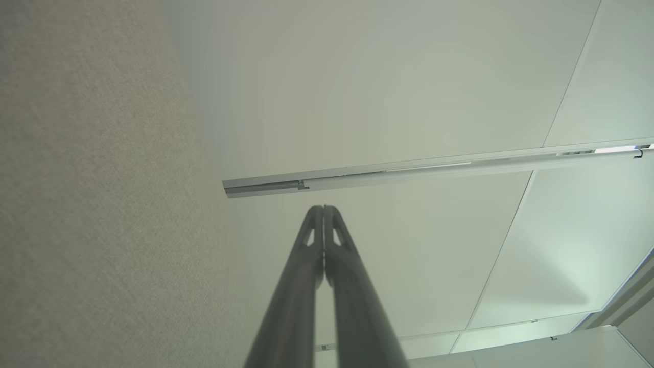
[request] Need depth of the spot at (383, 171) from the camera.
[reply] 80.3 cm
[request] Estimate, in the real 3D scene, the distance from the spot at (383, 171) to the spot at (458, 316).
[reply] 91.6 cm
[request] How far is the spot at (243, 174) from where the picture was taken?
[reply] 75.4 cm
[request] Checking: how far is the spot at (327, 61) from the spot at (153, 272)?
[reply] 57.4 cm
